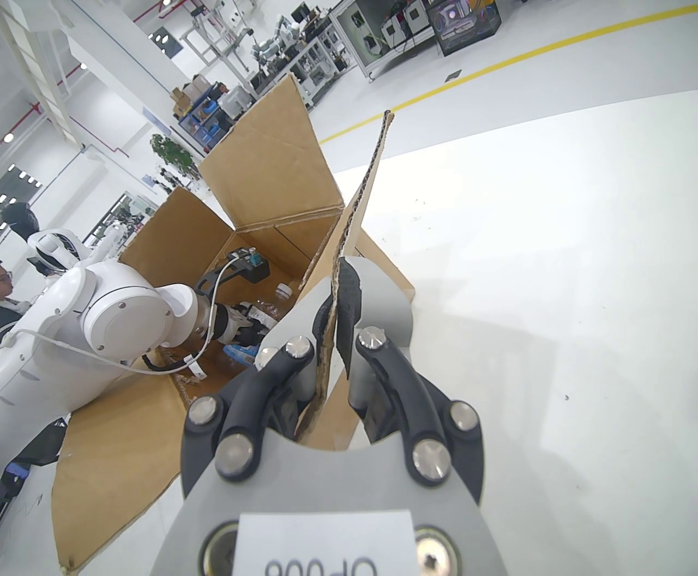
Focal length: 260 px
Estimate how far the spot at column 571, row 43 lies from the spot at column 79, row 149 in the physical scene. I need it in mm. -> The distance of the spot at column 79, row 149 from the spot at column 571, row 43 is about 8537 mm.
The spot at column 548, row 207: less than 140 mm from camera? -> no
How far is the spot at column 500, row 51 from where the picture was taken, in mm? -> Looking through the camera, the spot at column 500, row 51 is about 1740 mm away.
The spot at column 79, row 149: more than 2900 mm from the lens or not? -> yes
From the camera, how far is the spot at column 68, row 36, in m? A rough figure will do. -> The spot at column 68, row 36 lies at roughly 3.90 m from the camera.
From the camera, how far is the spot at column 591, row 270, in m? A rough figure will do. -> The depth of the spot at column 591, row 270 is 0.23 m.
